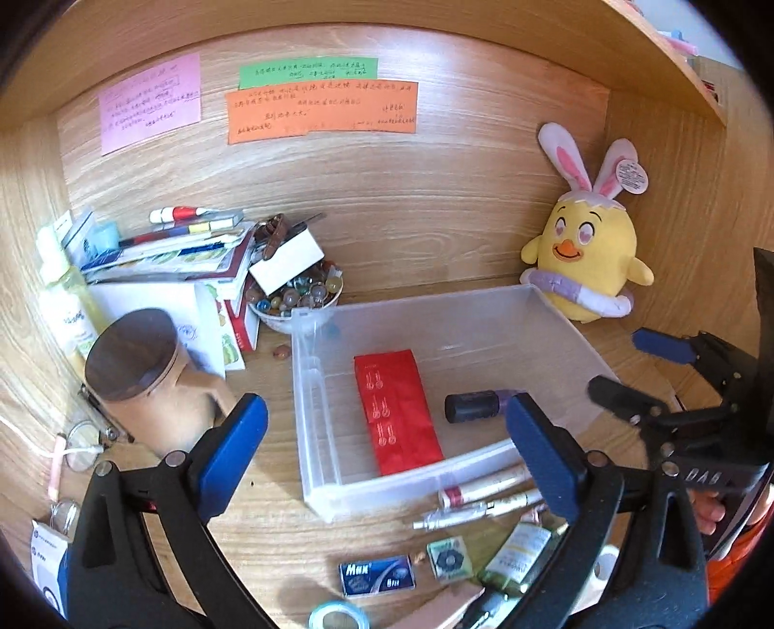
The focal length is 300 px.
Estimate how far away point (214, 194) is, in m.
0.280
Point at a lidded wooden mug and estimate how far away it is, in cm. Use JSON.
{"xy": [145, 373], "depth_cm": 14.1}
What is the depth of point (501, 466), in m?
0.201
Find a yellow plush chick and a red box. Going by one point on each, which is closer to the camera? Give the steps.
Yellow plush chick: pixel (585, 252), depth ≈ 30.3 cm
Red box: pixel (396, 411), depth ≈ 24.3 cm
Compare the depths: 24.3 < 30.3
Closer to the camera: red box
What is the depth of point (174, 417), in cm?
16.5
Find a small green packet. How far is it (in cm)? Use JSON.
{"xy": [450, 559], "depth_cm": 14.9}
